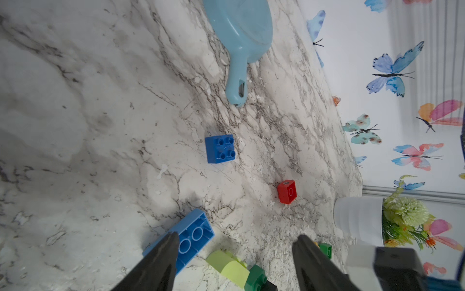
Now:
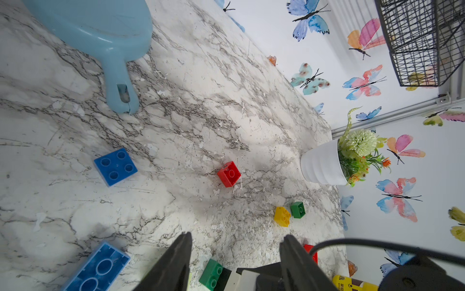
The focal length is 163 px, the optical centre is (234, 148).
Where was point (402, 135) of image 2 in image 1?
[440, 220]
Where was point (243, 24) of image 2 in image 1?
[323, 61]
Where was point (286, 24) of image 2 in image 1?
[363, 74]
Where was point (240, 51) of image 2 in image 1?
[315, 83]
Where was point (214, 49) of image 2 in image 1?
[299, 75]
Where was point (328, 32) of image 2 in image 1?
[402, 95]
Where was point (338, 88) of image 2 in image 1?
[388, 149]
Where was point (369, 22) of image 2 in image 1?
[448, 101]
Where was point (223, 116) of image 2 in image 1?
[292, 135]
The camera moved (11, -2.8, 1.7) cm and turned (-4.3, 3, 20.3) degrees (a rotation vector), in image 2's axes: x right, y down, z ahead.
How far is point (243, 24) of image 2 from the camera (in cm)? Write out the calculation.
Same point in image 1: (323, 61)
Lens distortion: small, but non-square pixels can throw off triangulation
Depth by eye ≈ 44.6 cm
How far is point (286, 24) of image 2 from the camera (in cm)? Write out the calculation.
Same point in image 1: (363, 74)
Lens distortion: small, but non-square pixels can throw off triangulation
Depth by eye ≈ 43.4 cm
